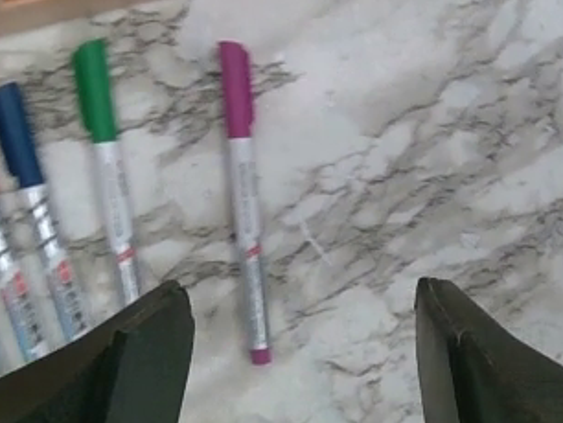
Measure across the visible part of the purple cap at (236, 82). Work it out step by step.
Physical size ≈ 4.1 cm
Edges: (233, 42), (242, 137)
Apparent size = √((242 − 233)² + (137 − 42)²) = 95 px
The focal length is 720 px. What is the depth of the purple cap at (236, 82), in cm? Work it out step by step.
Distance from the camera = focal length × physical size / apparent size = 720 × 4.1 / 95 = 31.1 cm
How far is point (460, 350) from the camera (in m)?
0.105
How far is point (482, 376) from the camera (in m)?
0.094
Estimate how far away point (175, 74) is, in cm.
31.2
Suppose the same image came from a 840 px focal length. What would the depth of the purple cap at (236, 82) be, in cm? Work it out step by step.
Distance from the camera = focal length × physical size / apparent size = 840 × 4.1 / 95 = 36.3 cm
